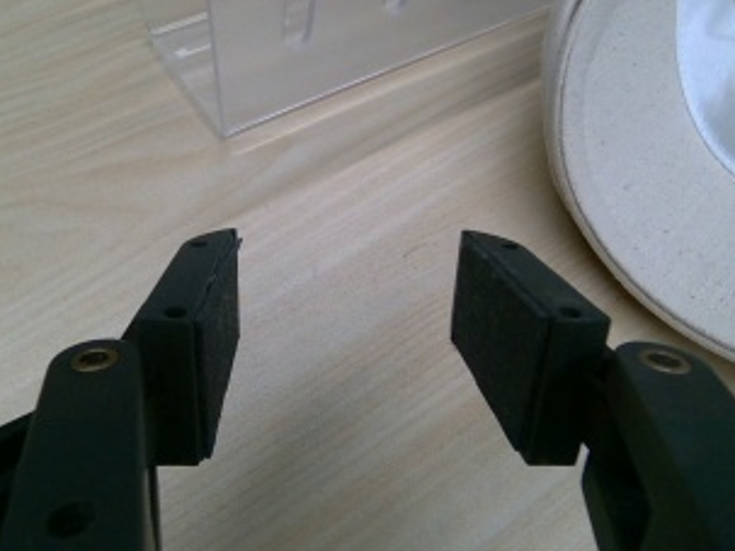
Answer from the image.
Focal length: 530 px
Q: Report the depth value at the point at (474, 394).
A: It's roughly 14.6 cm from the lens.
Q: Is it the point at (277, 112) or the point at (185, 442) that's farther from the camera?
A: I'd go with the point at (277, 112).
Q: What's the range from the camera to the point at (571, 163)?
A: 16.1 cm or so.
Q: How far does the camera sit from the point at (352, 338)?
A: Roughly 14.9 cm from the viewpoint.
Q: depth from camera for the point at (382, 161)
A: Approximately 18.5 cm.
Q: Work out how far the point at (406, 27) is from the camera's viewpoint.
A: 19.2 cm.
